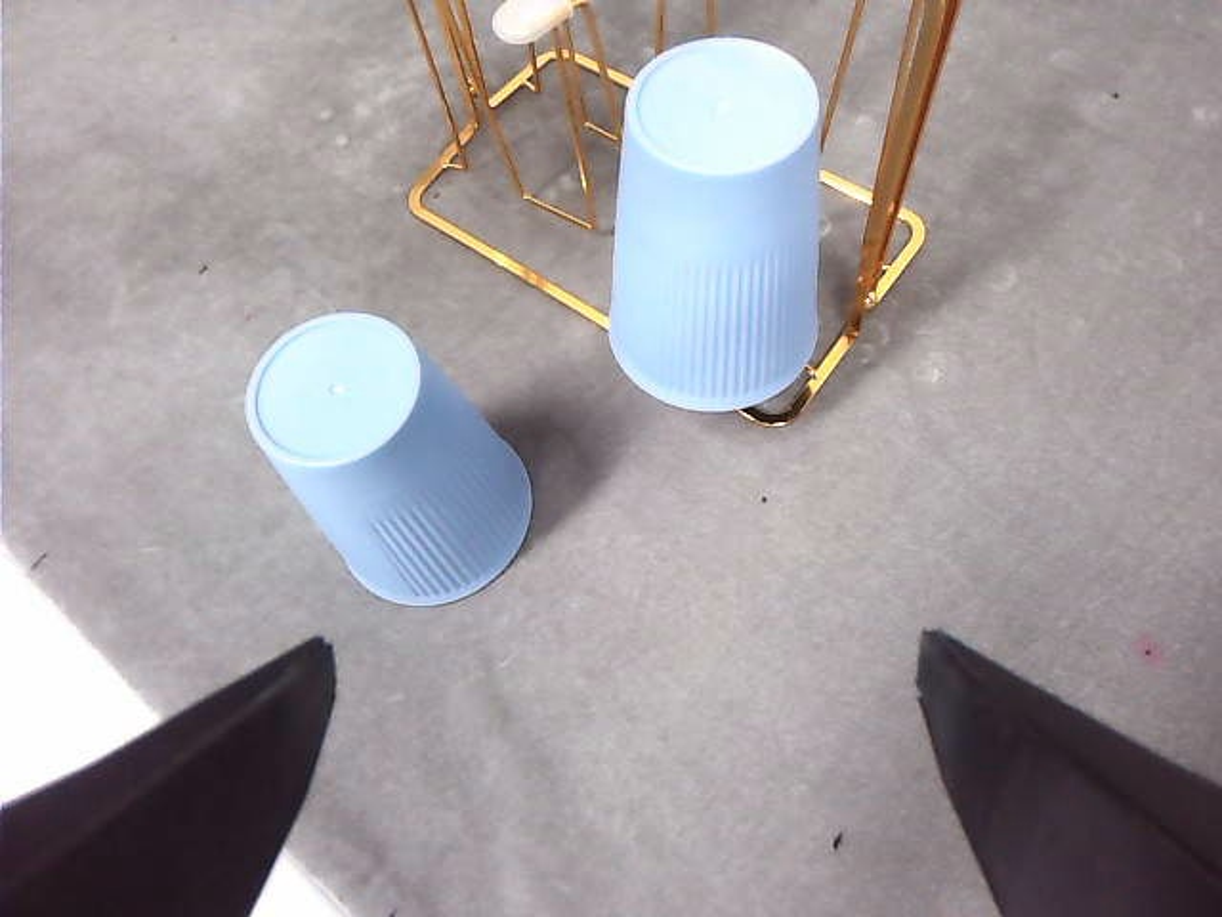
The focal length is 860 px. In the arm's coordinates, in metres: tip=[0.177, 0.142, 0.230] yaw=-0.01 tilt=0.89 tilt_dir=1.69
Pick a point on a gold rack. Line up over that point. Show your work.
Gold rack: at (909, 109)
Spot straight below the gripper: (713, 827)
Offset right in the picture ≈ 0.078 m
Offset up in the picture ≈ 0.194 m
Picture right, in the arm's axes = (cos(yaw), sin(yaw)) = (cos(-0.01), sin(-0.01)) = (1.000, -0.010)
Picture up, in the arm's axes = (-sin(yaw), cos(yaw)) = (0.010, 1.000)
Move = offset right × picture right + offset up × picture up = 0.078 × (1.000, -0.010) + 0.194 × (0.010, 1.000) = (0.080, 0.193) m
New position = tip + move = (0.177, 0.142) + (0.080, 0.193) = (0.257, 0.335) m
Distance to move = √(0.080² + 0.193²) = 0.209 m
Lined up already (within 0.02 m)? 0.209 ≥ 0.02, so no
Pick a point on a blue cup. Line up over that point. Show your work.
Blue cup: at (375, 440)
Spot straight below the gripper: (713, 827)
Offset right in the picture ≈ -0.091 m
Offset up in the picture ≈ 0.096 m
Picture right, in the arm's axes = (cos(yaw), sin(yaw)) = (cos(-0.01), sin(-0.01)) = (1.000, -0.010)
Picture up, in the arm's axes = (-sin(yaw), cos(yaw)) = (0.010, 1.000)
Move = offset right × picture right + offset up × picture up = -0.091 × (1.000, -0.010) + 0.096 × (0.010, 1.000) = (-0.090, 0.097) m
New position = tip + move = (0.177, 0.142) + (-0.090, 0.097) = (0.087, 0.239) m
Distance to move = √((-0.090)² + 0.097²) = 0.132 m
Lined up already (within 0.02 m)? 0.132 ≥ 0.02, so no
